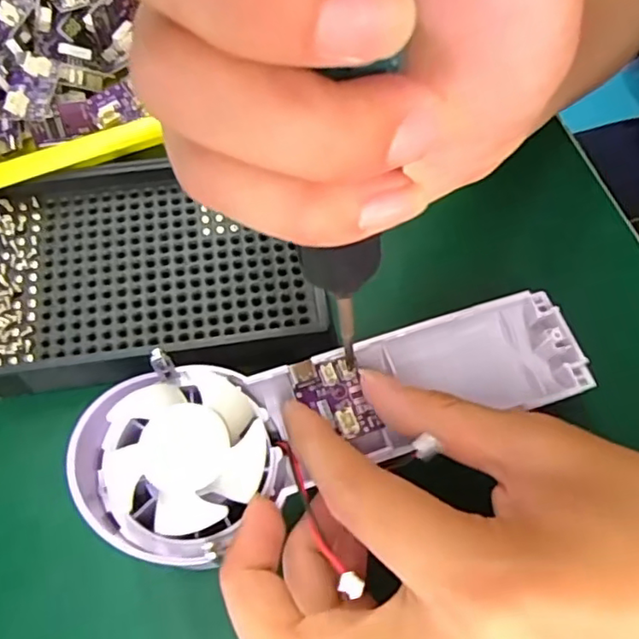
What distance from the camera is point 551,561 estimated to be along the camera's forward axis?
135mm

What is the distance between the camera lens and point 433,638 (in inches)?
5.59

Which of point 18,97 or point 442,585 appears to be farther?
point 18,97

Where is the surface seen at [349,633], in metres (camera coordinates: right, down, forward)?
(0.008, 0.078, 0.149)

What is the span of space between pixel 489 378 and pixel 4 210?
213 millimetres

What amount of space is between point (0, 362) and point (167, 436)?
0.09 m

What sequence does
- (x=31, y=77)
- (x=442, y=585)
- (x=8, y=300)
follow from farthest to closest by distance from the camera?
(x=31, y=77) > (x=8, y=300) > (x=442, y=585)

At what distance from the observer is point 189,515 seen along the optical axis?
0.566 ft

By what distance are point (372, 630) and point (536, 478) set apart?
5.7 cm

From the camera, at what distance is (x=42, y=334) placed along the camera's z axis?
0.767 ft

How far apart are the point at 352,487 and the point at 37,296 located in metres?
0.16

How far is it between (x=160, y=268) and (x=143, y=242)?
14mm

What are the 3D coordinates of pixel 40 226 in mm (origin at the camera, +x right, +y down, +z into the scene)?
(-118, -39, 254)

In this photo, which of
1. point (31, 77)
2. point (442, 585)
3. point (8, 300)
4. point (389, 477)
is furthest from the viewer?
point (31, 77)

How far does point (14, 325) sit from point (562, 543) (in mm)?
206

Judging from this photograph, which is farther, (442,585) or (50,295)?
(50,295)

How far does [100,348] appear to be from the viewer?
0.759 ft

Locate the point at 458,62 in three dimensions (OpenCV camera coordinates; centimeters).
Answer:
(2.7, -4.9, 11.5)

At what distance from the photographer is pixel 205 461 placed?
17.9 centimetres

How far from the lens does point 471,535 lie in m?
0.14

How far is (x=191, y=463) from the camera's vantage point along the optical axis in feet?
0.59

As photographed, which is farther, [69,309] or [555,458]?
[69,309]

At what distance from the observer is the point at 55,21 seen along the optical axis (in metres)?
0.28
